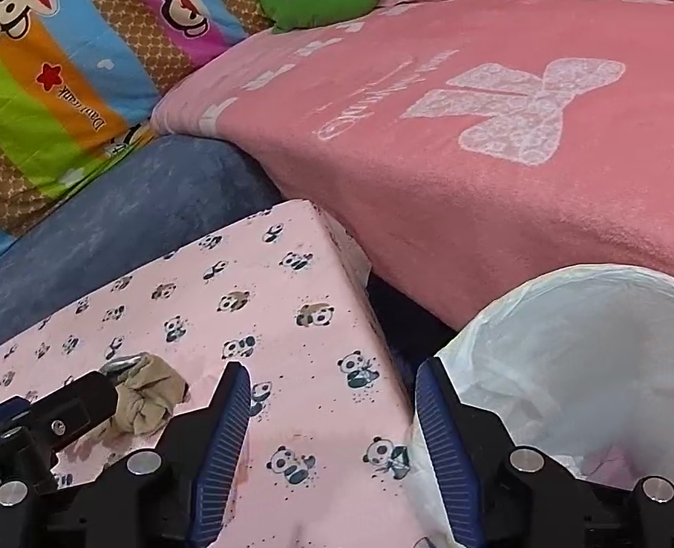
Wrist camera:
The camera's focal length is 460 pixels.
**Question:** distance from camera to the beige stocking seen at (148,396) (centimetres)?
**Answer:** 37 centimetres

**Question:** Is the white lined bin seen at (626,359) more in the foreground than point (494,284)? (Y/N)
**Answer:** Y

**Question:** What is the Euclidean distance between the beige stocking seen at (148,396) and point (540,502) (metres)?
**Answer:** 0.36 metres

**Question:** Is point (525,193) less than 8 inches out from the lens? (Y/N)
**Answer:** N

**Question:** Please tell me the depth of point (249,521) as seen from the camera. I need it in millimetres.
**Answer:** 276 millimetres

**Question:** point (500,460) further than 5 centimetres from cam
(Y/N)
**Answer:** Y

